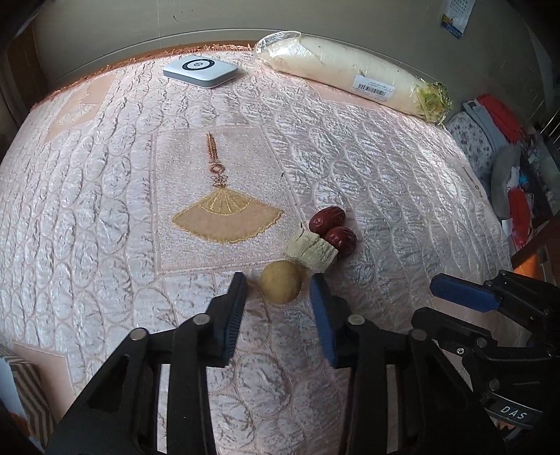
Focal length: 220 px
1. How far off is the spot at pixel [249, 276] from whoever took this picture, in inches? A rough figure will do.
5
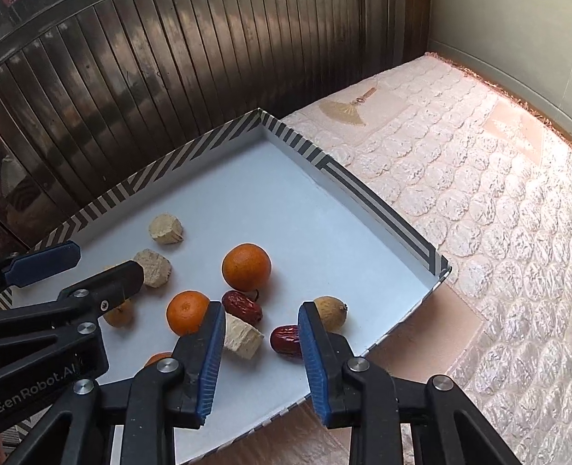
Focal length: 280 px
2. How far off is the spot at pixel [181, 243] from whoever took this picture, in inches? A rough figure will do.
9
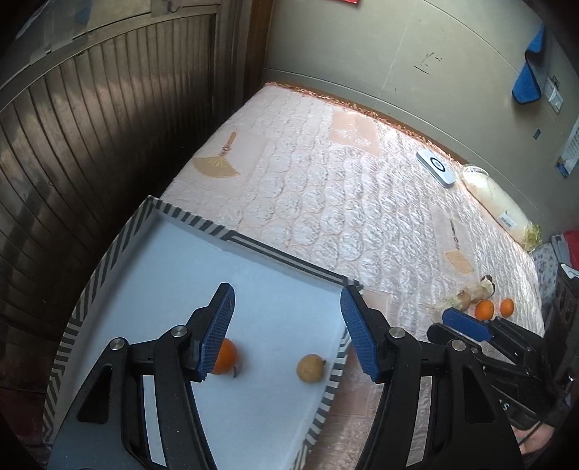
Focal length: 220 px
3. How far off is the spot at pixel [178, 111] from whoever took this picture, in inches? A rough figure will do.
14
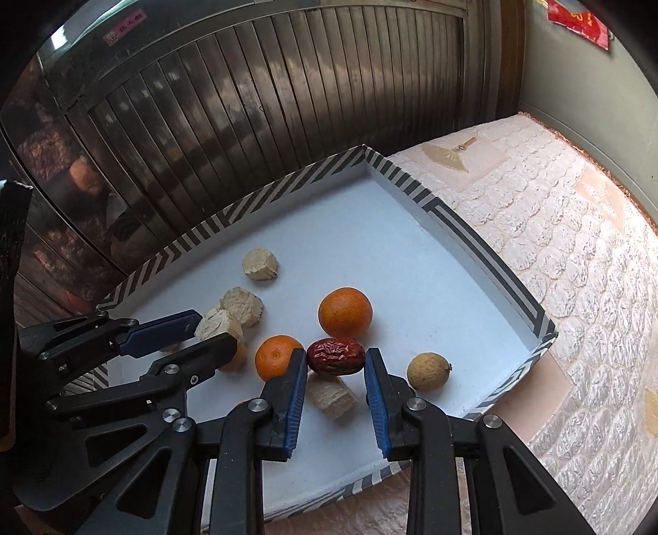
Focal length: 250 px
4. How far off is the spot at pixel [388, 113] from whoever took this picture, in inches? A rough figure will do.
13
